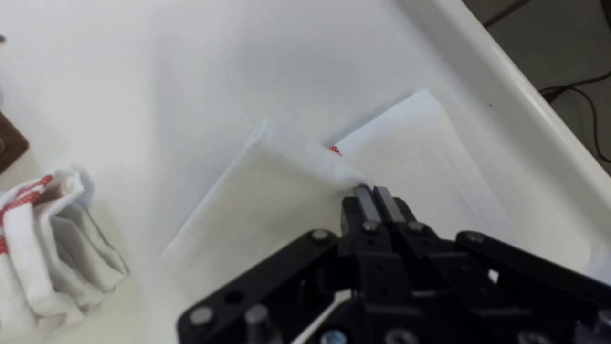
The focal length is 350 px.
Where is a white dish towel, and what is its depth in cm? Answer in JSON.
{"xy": [62, 266], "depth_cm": 19.4}
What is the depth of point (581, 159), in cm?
22.4
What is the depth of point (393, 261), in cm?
10.2
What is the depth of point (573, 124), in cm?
99.9
